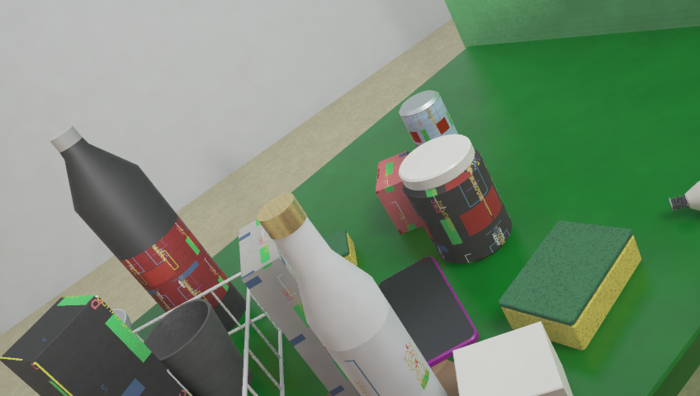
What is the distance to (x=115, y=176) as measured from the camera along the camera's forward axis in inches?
25.81

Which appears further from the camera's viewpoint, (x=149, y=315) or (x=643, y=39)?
(x=149, y=315)

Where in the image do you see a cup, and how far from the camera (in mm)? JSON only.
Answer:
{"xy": [201, 355], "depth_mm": 584}

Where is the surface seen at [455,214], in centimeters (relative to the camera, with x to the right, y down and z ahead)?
(10.6, 1.6, 58.2)

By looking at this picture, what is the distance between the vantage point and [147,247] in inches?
26.76

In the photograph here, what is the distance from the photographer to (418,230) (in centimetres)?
72.2

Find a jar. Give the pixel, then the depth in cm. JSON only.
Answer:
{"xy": [456, 199], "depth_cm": 57.4}

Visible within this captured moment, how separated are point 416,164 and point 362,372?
242 millimetres

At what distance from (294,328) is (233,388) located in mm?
171

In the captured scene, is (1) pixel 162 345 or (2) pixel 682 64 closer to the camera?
(1) pixel 162 345

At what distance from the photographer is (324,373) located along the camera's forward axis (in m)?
0.520

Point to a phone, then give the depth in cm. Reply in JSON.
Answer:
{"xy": [429, 310], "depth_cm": 58.0}

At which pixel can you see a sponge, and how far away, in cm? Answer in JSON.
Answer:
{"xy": [572, 281], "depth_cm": 48.0}

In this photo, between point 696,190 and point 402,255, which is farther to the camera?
point 402,255

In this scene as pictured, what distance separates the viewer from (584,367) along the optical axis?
453mm

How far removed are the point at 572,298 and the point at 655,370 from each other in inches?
3.03

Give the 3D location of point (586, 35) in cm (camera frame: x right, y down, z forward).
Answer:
(38.1, -26.3, 93.3)

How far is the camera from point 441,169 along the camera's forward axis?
22.33 inches

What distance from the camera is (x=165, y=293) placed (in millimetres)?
709

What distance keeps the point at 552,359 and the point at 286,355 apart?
33.0 centimetres

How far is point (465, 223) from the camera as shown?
0.587 meters
